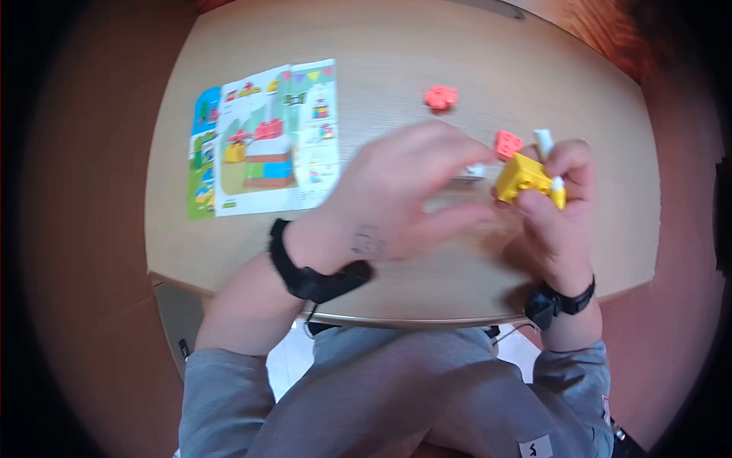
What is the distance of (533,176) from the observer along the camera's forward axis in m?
0.126

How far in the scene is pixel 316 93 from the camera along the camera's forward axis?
26.0cm

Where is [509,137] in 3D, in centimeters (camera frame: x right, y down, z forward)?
(16.1, -9.9, 23.8)

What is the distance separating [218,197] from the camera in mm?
265

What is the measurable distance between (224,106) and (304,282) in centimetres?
27.7

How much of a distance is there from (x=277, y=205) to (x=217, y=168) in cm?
11.2

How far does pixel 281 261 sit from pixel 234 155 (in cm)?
17.8

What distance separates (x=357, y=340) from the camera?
31.8 centimetres

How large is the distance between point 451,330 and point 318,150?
11.87 inches

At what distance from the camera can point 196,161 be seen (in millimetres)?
262

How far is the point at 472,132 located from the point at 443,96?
55mm

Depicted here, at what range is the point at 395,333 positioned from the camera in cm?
32.1

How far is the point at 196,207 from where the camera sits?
0.875 feet

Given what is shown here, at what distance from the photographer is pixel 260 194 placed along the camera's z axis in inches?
10.39

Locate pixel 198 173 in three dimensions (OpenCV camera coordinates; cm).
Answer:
(-25.8, -6.6, 26.4)

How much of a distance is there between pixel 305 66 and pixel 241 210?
208 millimetres

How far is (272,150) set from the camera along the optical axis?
0.260 m

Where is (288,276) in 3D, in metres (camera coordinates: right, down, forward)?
(-0.073, 0.048, 0.183)
